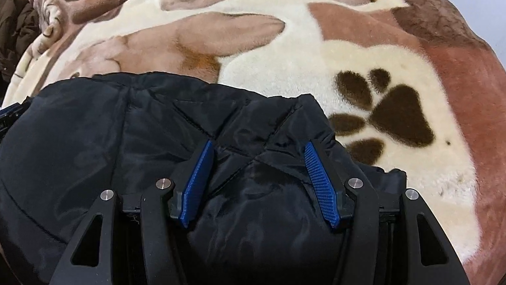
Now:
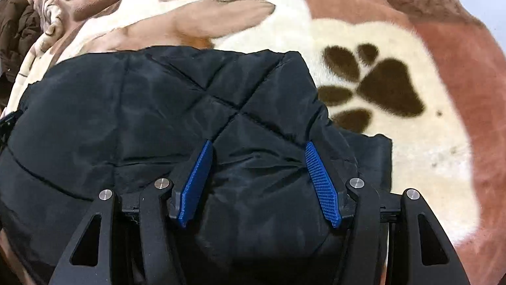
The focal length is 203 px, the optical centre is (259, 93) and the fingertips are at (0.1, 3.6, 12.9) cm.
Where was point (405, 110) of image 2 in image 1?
[415, 140]
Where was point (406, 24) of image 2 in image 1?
[417, 48]
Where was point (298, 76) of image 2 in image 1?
[310, 114]
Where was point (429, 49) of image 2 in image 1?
[439, 75]
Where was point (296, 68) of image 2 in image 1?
[308, 110]
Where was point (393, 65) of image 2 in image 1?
[405, 93]
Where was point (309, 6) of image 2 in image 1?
[320, 26]
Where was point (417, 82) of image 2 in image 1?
[427, 110]
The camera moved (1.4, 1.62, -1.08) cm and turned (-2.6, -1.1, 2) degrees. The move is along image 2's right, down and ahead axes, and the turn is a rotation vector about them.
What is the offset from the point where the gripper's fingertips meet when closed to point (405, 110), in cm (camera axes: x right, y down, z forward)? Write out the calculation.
Same point in image 1: (415, 140)
Lens distortion: too large to triangulate
Estimated depth: about 15.5 cm
Right of the camera: about 13.8 cm
Down from the camera: about 1.6 cm
From the fingertips = (right, down, depth) - fingertips = (13.8, 1.6, 15.5) - (0.1, 3.6, 12.9) = (13.7, -2.0, 2.6) cm
Between the fingers? no
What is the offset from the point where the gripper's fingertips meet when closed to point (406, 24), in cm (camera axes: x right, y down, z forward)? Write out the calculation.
Same point in image 1: (417, 48)
Lens distortion: too large to triangulate
Estimated depth: about 20.6 cm
Right of the camera: about 19.7 cm
Down from the camera: about -9.2 cm
From the fingertips = (right, down, depth) - fingertips = (19.7, -9.2, 20.6) - (0.1, 3.6, 12.9) = (19.6, -12.8, 7.7) cm
Between the fingers? no
